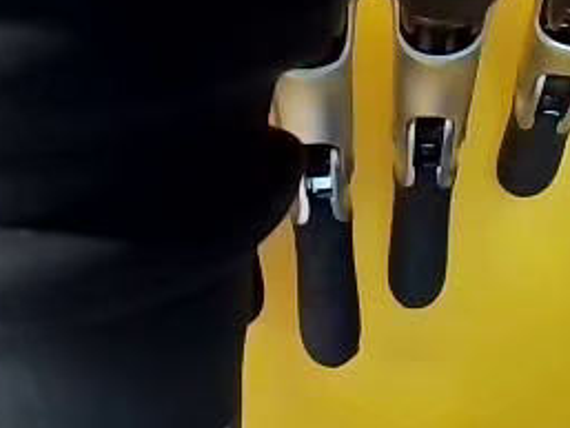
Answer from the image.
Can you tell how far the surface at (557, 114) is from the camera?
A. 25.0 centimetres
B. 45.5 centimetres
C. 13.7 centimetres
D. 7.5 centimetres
C. 13.7 centimetres
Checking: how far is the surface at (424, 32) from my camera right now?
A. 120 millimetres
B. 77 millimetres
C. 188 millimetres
A. 120 millimetres
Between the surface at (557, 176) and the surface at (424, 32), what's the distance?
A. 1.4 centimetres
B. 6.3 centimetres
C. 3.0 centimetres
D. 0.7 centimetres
B. 6.3 centimetres
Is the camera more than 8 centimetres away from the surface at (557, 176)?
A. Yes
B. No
A. Yes
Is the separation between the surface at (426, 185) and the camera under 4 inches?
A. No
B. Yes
A. No
